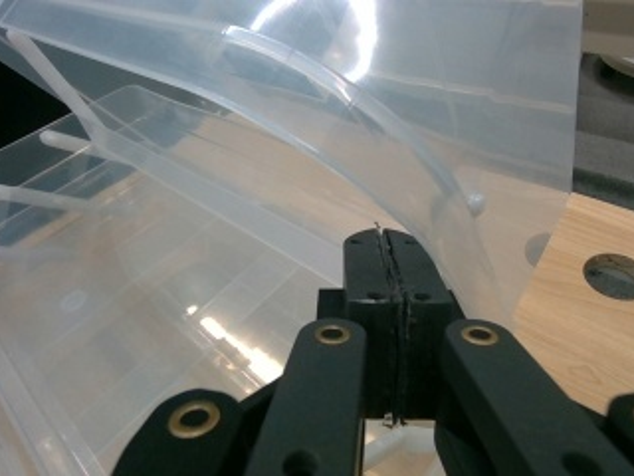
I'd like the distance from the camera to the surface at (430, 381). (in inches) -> Looks like 3.4 in.
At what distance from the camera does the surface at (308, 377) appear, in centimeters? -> The camera is 6.5 cm from the surface at (308, 377).
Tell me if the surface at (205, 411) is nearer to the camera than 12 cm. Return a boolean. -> True
